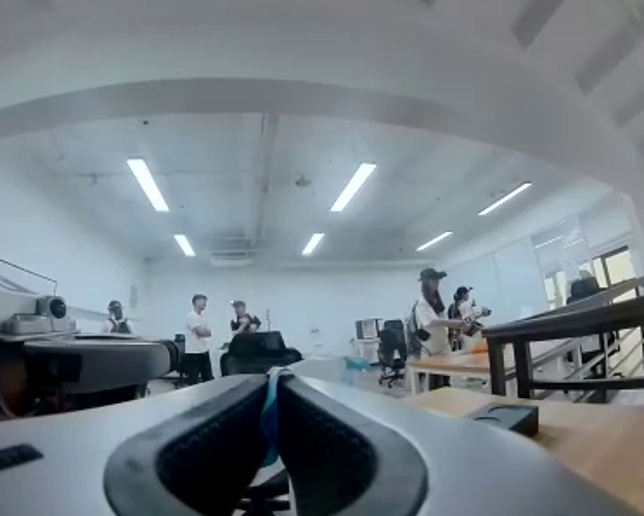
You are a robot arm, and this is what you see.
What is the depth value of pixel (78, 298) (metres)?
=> About 3.26 m from the camera.
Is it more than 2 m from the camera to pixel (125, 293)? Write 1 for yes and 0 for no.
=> 1
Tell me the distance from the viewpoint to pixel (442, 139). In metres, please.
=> Its depth is about 3.89 m.
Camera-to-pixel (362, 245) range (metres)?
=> About 7.16 m.
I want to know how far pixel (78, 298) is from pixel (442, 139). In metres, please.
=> Around 6.65 m, point to point.
